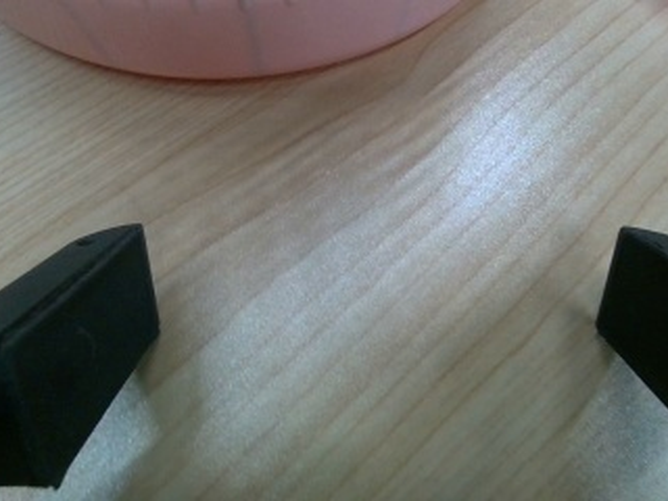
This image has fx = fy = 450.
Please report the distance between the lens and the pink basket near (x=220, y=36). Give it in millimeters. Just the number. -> 109
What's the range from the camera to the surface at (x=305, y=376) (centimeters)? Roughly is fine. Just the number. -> 10
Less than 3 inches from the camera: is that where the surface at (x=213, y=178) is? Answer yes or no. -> No
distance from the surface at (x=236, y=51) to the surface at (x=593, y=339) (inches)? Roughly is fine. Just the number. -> 4
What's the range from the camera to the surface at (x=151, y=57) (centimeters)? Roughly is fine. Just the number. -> 12
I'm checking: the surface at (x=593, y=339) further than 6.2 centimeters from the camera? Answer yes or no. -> Yes
